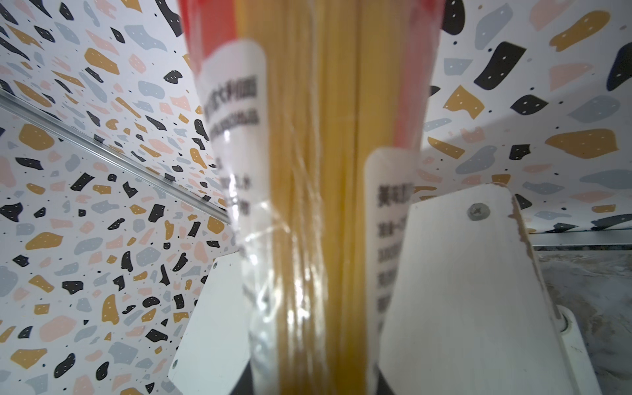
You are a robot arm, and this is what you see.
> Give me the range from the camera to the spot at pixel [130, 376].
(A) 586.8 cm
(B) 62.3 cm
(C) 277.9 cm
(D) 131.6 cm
B
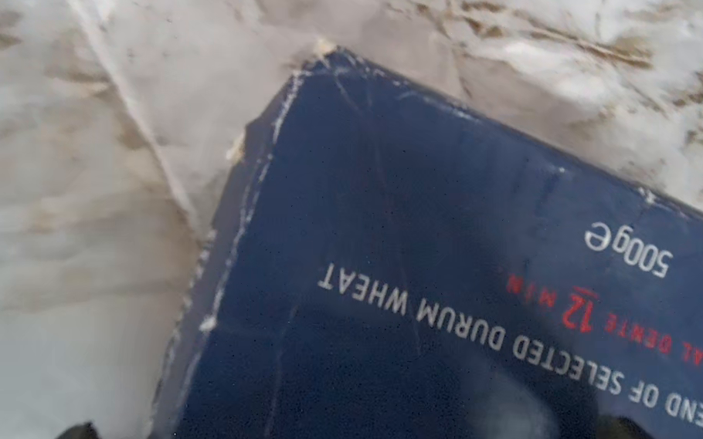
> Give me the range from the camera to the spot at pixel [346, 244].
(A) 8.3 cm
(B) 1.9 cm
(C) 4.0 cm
A
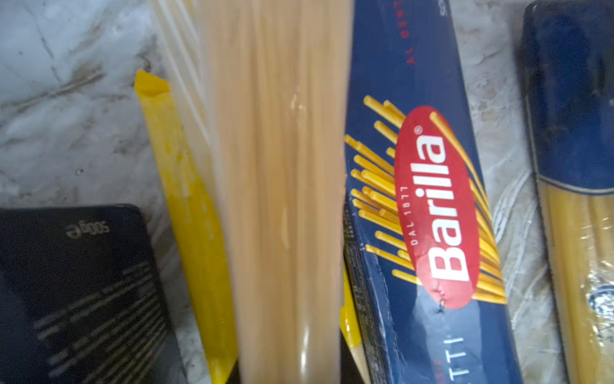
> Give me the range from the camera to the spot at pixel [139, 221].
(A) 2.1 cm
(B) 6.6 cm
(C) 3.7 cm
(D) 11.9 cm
D
